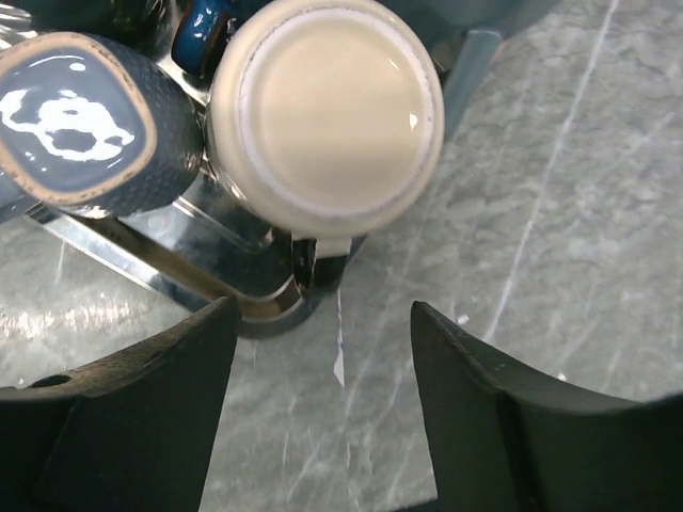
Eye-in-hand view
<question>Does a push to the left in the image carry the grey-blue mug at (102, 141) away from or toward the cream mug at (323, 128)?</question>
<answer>away from</answer>
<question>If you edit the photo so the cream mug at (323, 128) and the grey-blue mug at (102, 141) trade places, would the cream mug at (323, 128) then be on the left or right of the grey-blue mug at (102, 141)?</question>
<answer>left</answer>
